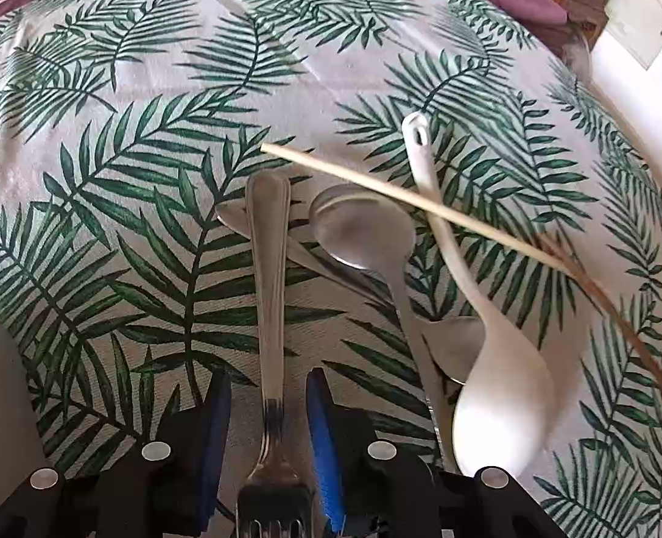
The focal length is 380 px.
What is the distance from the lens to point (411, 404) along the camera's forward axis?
134mm

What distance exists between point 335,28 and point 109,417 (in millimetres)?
277

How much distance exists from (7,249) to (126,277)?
71mm

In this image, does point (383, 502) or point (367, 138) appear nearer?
point (383, 502)

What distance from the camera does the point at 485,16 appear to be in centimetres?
30.8

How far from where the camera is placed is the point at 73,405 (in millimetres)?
110

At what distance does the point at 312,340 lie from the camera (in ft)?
0.453

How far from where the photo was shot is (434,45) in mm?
248

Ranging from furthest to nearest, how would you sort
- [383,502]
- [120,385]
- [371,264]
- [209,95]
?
[209,95] > [371,264] > [120,385] > [383,502]

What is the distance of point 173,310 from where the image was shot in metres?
0.133

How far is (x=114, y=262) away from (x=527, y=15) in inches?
39.25

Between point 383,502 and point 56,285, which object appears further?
point 56,285

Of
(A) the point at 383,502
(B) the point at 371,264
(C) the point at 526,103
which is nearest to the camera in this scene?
(A) the point at 383,502

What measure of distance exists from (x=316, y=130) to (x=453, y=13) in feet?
0.806

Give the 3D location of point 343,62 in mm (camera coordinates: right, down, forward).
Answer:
(13, -132, 216)

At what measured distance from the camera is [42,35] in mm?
207

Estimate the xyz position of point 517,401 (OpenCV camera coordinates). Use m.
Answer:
(0.069, 0.045, 0.117)

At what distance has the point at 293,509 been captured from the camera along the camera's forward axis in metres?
0.109

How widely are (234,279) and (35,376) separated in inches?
3.69

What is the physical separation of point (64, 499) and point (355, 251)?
132 millimetres

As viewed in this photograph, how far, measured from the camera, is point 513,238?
0.562 ft

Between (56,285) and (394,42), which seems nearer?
(56,285)

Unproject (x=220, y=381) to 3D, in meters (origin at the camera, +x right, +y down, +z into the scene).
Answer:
(-0.034, 0.035, 0.109)
